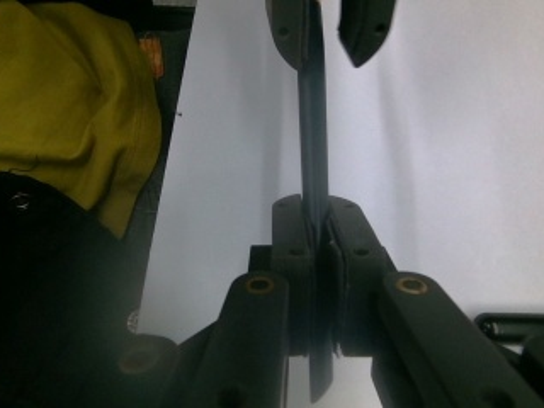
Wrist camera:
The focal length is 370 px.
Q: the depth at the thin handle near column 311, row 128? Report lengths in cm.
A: The thin handle near column 311, row 128 sits about 9 centimeters away.
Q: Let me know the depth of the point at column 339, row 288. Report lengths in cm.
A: Depth: 8 centimeters.
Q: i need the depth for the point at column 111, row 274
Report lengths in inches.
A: The point at column 111, row 274 sits about 10 inches away.
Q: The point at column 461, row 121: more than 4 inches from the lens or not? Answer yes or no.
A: Yes.
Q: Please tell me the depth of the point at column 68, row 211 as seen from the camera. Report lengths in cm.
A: Its depth is about 23 centimeters.
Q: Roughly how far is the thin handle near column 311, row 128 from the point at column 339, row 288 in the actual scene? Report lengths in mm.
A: 39 millimeters
